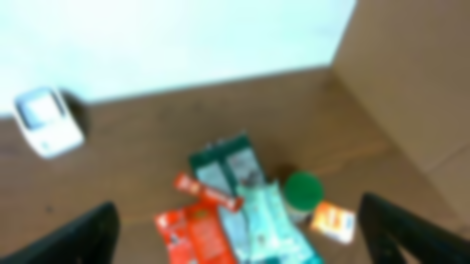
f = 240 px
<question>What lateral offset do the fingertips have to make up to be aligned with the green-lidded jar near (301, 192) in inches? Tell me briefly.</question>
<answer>About 4.6 inches to the right.</answer>
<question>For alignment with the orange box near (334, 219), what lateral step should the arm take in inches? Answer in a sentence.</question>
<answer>It comes to 7.4 inches to the right.</answer>
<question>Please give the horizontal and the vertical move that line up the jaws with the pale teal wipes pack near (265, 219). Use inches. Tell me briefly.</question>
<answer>About 2.2 inches to the right and 9.7 inches down.</answer>
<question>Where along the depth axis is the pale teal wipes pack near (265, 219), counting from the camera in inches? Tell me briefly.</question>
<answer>Somewhere near 16.6 inches.</answer>
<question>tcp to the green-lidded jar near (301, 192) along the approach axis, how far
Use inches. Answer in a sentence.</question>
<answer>That'd be 10.3 inches.</answer>
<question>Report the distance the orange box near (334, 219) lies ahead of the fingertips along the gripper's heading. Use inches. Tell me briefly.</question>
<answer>About 10.3 inches along the axis.</answer>
